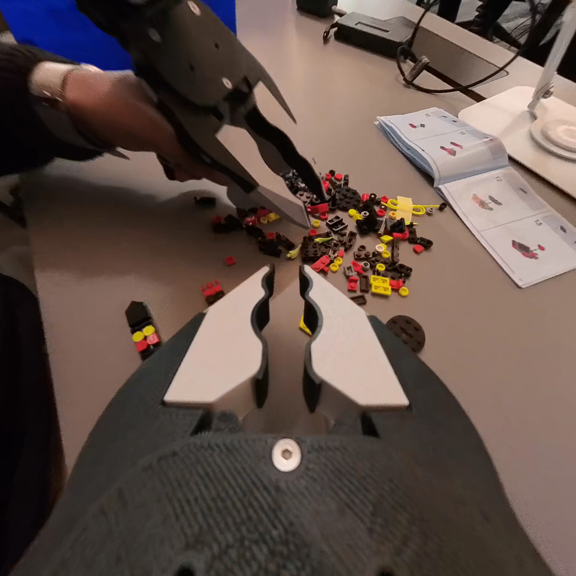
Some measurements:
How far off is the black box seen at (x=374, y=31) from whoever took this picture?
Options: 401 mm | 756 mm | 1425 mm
401 mm
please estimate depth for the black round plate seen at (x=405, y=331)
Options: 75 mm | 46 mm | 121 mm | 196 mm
196 mm
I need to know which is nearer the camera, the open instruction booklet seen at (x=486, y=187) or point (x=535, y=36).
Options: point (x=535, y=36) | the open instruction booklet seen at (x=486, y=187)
the open instruction booklet seen at (x=486, y=187)
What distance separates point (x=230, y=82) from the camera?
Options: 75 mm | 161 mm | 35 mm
161 mm
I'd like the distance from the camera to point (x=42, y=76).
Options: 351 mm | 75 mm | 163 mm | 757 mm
163 mm
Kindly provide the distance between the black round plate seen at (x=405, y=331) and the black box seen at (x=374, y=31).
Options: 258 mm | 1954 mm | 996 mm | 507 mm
507 mm
